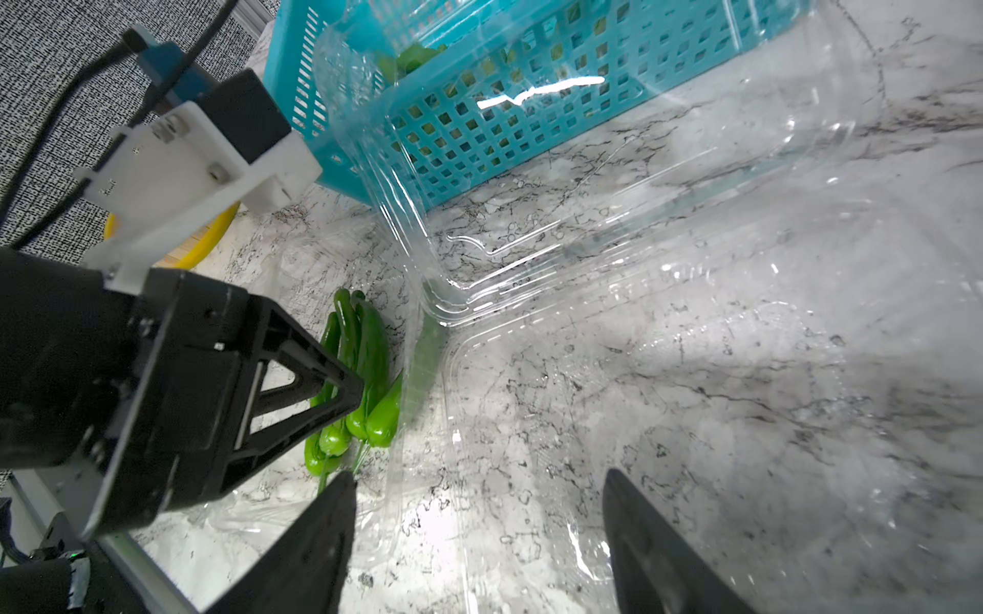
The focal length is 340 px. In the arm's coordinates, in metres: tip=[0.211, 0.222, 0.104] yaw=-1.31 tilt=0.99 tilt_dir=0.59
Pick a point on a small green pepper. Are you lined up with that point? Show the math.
Small green pepper: at (384, 418)
Spot straight below the gripper: (564, 487)
Error right in the image ≈ -0.094 m
Error up in the image ≈ 0.032 m
Image right, in the arm's axes = (cos(yaw), sin(yaw)) = (cos(-1.31), sin(-1.31)) = (0.258, -0.966)
Image up, in the arm's axes = (-sin(yaw), cos(yaw)) = (0.966, 0.258)
Move = error right × image right + error up × image up = -0.094 × (0.258, -0.966) + 0.032 × (0.966, 0.258) = (0.007, 0.099) m
Target = tip + move = (0.211, 0.222) + (0.007, 0.099) = (0.218, 0.321) m
Distance to move = √(0.007² + 0.099²) = 0.099 m
Lined up (within 0.02 m)? 0.099 ≥ 0.02, so no
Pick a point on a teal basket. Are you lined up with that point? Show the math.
Teal basket: at (640, 45)
Spot straight below the gripper: (564, 487)
Error right in the image ≈ 0.075 m
Error up in the image ≈ 0.205 m
Image right, in the arm's axes = (cos(yaw), sin(yaw)) = (cos(-1.31), sin(-1.31)) = (0.258, -0.966)
Image up, in the arm's axes = (-sin(yaw), cos(yaw)) = (0.966, 0.258)
Move = error right × image right + error up × image up = 0.075 × (0.258, -0.966) + 0.205 × (0.966, 0.258) = (0.217, -0.020) m
Target = tip + move = (0.211, 0.222) + (0.217, -0.020) = (0.428, 0.202) m
Distance to move = √(0.217² + (-0.020)²) = 0.218 m
Lined up (within 0.02 m)? 0.218 ≥ 0.02, so no
